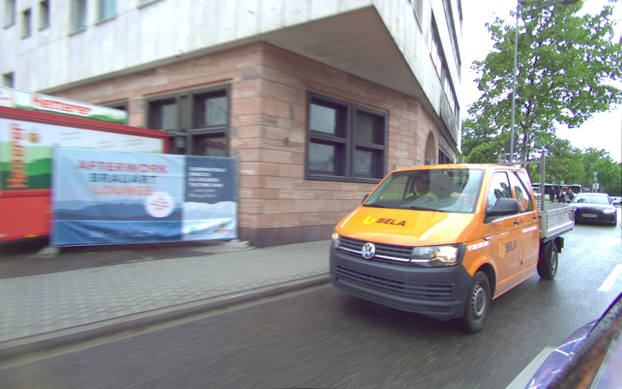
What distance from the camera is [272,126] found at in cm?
747

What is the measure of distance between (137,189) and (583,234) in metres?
14.5

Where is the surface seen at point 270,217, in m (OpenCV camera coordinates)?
(-0.85, 0.60, 7.47)

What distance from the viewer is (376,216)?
420cm

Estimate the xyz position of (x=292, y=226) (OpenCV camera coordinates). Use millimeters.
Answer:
(-356, 839, 7852)

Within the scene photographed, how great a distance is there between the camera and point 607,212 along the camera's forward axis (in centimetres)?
1489

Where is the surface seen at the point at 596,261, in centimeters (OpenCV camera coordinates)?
(650, 152, 722)

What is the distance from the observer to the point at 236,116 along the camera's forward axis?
25.0ft

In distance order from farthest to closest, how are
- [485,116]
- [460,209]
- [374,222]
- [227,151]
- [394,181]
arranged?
[485,116] > [227,151] > [394,181] > [374,222] > [460,209]

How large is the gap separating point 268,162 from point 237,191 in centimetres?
97

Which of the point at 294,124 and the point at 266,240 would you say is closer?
the point at 266,240

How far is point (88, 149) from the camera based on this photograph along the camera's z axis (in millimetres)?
6502

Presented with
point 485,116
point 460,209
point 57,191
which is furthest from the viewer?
point 485,116

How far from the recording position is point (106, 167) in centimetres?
632

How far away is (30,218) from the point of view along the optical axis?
5.73m

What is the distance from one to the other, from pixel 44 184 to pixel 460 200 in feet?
22.8

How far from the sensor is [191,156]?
6.99 metres

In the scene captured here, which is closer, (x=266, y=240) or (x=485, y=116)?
(x=266, y=240)

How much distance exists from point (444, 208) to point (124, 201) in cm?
594

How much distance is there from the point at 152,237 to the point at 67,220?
1500 millimetres

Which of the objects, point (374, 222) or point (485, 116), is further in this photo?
point (485, 116)

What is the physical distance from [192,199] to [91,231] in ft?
6.41

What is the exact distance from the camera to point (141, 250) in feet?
22.1
